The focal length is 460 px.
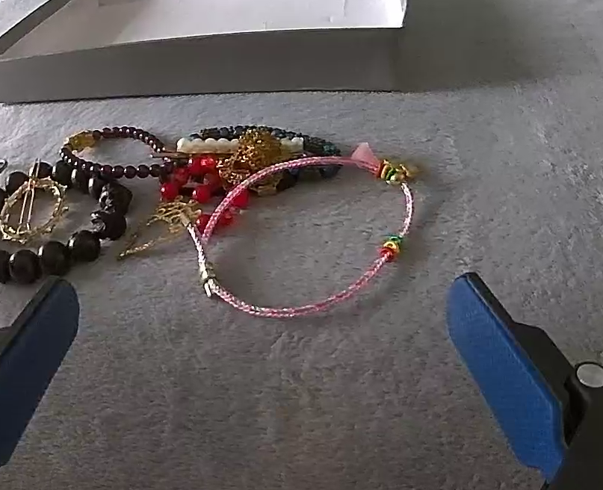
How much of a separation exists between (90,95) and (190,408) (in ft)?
0.691

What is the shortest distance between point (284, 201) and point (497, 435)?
120 millimetres

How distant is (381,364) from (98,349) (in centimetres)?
9.3

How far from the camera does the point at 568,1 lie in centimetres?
30.2

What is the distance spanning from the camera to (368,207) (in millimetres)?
180

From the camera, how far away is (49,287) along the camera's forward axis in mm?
97

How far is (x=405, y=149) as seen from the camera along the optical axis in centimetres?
20.1

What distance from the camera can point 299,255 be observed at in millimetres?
168

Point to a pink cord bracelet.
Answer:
(302, 308)

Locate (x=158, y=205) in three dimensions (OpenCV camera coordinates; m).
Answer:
(-0.061, -0.016, 0.189)

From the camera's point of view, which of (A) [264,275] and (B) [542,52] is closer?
(A) [264,275]

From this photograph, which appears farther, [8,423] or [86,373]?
[86,373]

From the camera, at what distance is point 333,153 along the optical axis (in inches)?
7.88

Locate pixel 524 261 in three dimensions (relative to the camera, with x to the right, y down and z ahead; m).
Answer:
(0.082, 0.009, 0.155)

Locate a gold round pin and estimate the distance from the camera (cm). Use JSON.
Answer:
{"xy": [33, 211], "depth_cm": 19.3}

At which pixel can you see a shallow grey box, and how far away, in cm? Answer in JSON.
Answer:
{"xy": [190, 77], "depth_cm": 23.6}

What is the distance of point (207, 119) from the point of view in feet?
0.758

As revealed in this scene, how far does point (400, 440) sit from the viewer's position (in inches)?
4.75

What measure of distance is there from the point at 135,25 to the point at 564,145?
327mm

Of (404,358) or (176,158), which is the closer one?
(404,358)

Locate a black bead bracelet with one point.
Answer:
(25, 264)
